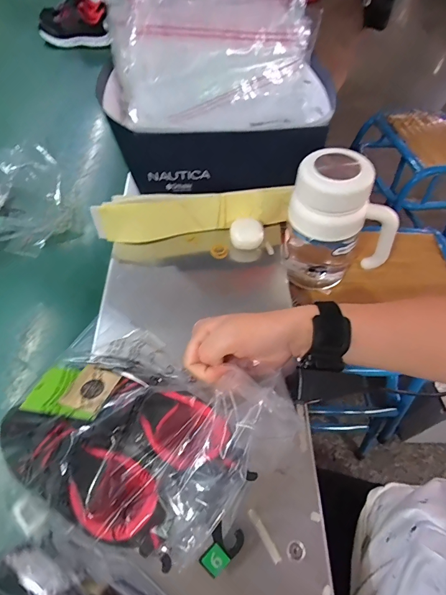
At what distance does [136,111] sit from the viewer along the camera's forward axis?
0.583 m

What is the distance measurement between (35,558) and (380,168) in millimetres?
1542

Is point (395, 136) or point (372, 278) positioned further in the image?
point (395, 136)

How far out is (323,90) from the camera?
56.2 cm

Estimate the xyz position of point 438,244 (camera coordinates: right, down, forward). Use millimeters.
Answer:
(365, -91, 622)

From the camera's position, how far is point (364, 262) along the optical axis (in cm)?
53.1

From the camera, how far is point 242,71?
23.19 inches

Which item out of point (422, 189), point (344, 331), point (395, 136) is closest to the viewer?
point (344, 331)

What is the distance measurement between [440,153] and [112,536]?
3.669 feet

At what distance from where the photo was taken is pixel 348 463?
991 mm

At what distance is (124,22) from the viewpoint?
1.809ft

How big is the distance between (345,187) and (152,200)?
249mm

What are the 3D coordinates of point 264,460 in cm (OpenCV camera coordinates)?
(4.0, 16.0, 35.3)

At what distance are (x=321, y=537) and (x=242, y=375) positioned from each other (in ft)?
0.519

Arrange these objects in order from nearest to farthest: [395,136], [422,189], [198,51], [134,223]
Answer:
[134,223] → [198,51] → [395,136] → [422,189]

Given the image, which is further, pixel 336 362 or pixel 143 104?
pixel 143 104

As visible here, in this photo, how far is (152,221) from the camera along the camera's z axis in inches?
20.07

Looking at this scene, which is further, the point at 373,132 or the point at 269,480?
the point at 373,132

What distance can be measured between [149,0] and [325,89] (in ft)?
0.957

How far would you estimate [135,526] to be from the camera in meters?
0.265

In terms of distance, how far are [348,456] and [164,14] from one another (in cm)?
106.7

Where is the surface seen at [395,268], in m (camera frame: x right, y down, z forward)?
(0.271, -0.046, 0.575)

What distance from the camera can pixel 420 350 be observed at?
34.3 centimetres
